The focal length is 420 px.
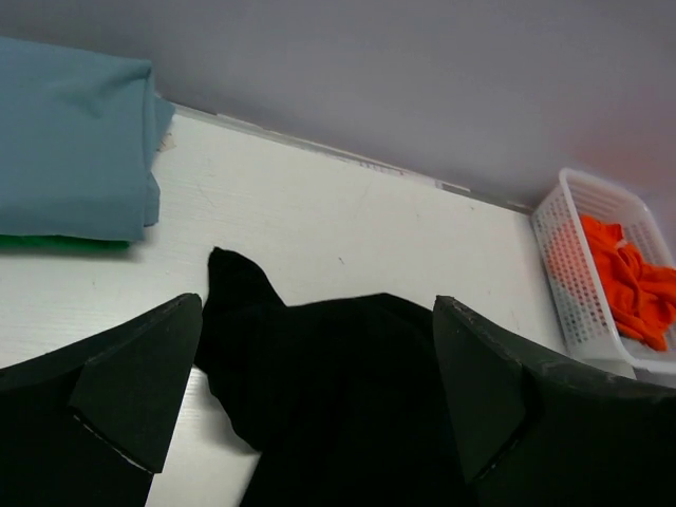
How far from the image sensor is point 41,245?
397 millimetres

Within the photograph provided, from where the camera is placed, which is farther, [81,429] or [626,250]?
[626,250]

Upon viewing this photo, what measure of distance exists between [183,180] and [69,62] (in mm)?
158

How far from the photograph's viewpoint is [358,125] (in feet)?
1.981

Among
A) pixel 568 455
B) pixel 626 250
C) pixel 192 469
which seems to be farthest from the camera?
pixel 626 250

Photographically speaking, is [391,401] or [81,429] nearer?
[81,429]

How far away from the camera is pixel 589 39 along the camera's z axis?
1.616 ft

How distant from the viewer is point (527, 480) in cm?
7.8

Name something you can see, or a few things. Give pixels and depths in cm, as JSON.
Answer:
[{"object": "folded light blue t-shirt", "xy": [69, 137], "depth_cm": 37.6}]

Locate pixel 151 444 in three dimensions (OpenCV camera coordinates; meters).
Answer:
(-0.048, 0.050, 0.109)

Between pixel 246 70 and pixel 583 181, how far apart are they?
595 millimetres

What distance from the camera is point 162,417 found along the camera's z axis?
116mm

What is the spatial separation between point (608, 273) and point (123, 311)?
72.9cm

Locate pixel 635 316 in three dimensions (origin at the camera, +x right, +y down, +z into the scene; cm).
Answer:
(49.4, 9.9, 67.2)

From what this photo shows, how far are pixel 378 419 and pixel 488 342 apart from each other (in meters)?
0.377

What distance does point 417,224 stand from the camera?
650 mm

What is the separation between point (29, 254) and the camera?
0.389m

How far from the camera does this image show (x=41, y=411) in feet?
0.224
